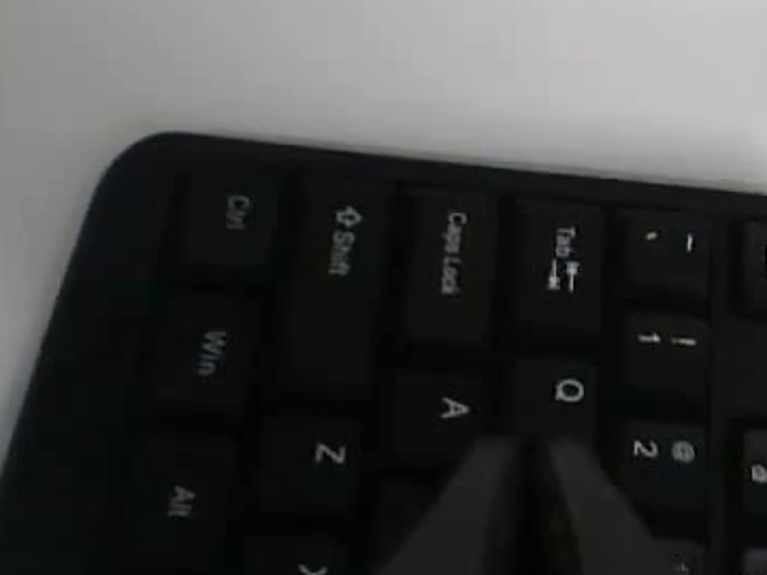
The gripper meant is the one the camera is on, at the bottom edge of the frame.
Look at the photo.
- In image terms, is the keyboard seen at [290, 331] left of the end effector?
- Yes
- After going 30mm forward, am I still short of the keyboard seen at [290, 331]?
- Yes
